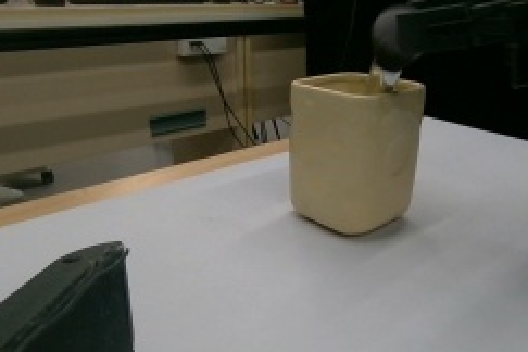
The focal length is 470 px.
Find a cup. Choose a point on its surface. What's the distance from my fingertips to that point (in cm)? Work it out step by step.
Where the fingertips would meet: at (334, 263), depth ≈ 11.4 cm
Cup: at (355, 131), depth ≈ 32.5 cm
Forward = object depth - fingertip depth = 32.5 - 11.4 = 21.1 cm
Right of the fingertips ≈ 3.2 cm
Down from the fingertips ≈ -7.7 cm
Distance = √(forward² + right² + down²) = √(21.1² + 3.2² + (-7.7)²) = 22.7 cm
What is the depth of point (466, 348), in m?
0.26
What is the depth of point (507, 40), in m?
0.26
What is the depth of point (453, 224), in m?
0.39
